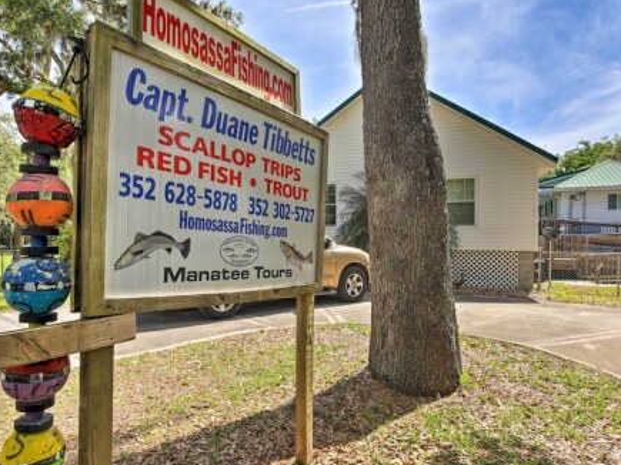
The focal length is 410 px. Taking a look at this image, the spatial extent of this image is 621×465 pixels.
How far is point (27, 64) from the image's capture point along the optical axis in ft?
32.8

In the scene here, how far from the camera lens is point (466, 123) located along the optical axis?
12619mm

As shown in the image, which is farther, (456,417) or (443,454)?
(456,417)

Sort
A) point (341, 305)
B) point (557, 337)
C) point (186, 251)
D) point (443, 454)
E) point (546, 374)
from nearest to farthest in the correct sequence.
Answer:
1. point (186, 251)
2. point (443, 454)
3. point (546, 374)
4. point (557, 337)
5. point (341, 305)

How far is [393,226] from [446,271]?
694mm

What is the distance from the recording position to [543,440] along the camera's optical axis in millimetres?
3313

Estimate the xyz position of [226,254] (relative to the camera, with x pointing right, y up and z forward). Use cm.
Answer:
(-46, -12, 222)

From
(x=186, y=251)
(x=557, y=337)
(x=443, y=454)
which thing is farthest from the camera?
(x=557, y=337)

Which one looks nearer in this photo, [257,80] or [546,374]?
[257,80]

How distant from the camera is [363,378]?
4.32 metres

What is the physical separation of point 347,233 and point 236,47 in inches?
403

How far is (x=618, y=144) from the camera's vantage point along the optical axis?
48950 mm

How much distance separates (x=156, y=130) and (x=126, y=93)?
7.7 inches

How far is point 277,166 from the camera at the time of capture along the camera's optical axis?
2589 millimetres

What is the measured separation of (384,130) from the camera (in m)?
4.21

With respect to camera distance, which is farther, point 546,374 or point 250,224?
point 546,374

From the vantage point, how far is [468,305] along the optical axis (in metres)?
9.27

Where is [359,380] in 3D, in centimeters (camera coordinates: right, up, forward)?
(50, -154, 429)

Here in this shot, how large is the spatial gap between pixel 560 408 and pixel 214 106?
406 centimetres

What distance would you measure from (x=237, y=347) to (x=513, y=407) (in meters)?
3.38

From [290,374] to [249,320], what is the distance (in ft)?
9.91

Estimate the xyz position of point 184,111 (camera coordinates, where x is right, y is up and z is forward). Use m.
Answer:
(-0.60, 0.57, 1.95)

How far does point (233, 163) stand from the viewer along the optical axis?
7.33 feet
